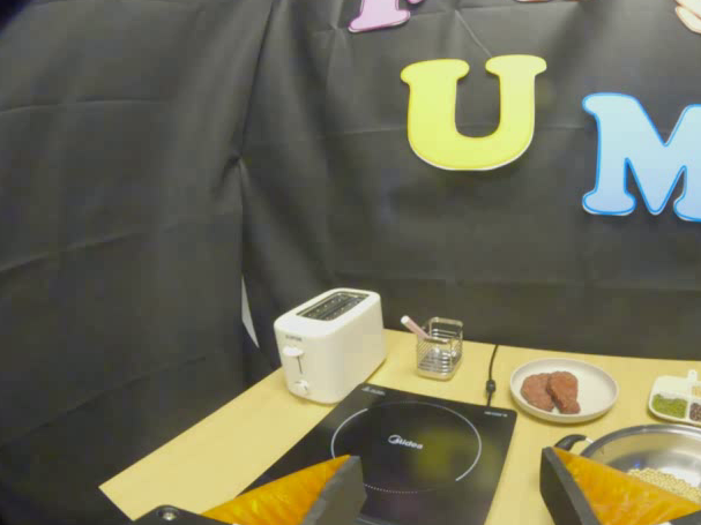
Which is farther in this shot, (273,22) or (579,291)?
(273,22)

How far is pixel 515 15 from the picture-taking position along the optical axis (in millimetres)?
668

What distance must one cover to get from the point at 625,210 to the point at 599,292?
23.5 cm

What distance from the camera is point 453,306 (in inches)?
36.02

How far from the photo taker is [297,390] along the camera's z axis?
0.67 metres

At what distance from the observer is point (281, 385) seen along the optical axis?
0.75 metres

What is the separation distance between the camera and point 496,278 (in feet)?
2.77

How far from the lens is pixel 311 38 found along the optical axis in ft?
3.15

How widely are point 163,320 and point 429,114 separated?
95.5cm

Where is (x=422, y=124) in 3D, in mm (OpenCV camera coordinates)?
(158, -392, 846)

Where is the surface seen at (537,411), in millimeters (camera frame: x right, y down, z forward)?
(301, 290, 516)

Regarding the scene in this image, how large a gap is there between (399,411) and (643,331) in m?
0.65

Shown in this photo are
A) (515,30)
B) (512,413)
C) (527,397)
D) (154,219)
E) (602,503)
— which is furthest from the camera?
(154,219)

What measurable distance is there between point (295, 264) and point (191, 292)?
1.107 feet

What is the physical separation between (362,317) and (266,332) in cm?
62.8

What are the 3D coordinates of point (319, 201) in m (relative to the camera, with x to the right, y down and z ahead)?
(-0.094, -0.194, 1.036)

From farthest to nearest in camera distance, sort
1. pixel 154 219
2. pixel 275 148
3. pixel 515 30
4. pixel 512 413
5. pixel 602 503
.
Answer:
pixel 275 148 → pixel 154 219 → pixel 515 30 → pixel 512 413 → pixel 602 503

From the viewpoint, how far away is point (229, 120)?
1069mm

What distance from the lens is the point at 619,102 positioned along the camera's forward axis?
1.980 ft

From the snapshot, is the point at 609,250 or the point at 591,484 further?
the point at 609,250

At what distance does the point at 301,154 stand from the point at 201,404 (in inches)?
36.13

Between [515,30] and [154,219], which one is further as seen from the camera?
[154,219]

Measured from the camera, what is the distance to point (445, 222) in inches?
34.57
